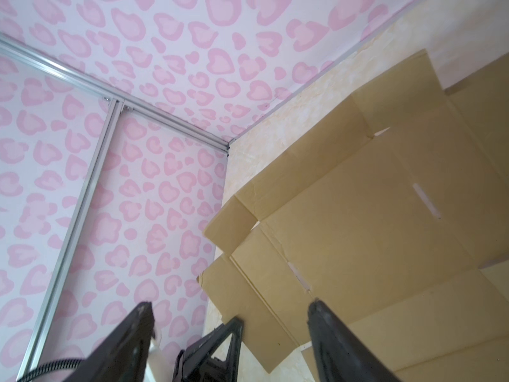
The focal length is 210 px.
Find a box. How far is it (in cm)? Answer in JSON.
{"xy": [388, 204], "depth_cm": 20.7}
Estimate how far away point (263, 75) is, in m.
0.544
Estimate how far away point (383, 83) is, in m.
0.170
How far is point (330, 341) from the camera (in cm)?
7.4
